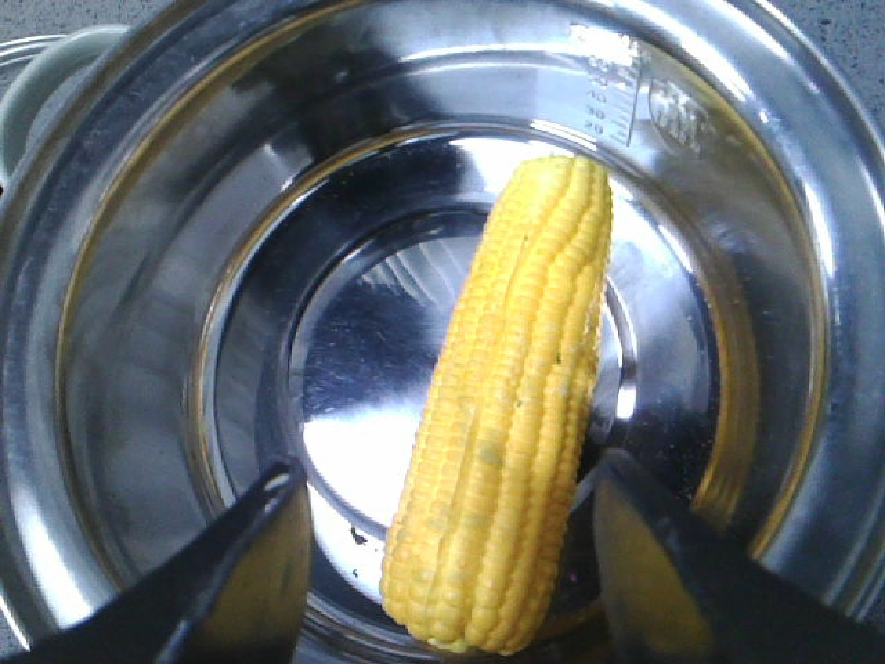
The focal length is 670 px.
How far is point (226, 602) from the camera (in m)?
0.078
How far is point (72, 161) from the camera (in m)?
0.200
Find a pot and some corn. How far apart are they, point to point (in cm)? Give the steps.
Pot: at (241, 228), depth ≈ 25.1 cm
Corn: at (477, 531), depth ≈ 18.1 cm
Difference across the image ≈ 12.3 cm
Depth difference = 25.1 − 18.1 = 7.0 cm
Straight-line distance = √(difference across the image² + depth difference²) = √(12.3² + 7.0²) = 14.2 cm
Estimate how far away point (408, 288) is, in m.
0.265
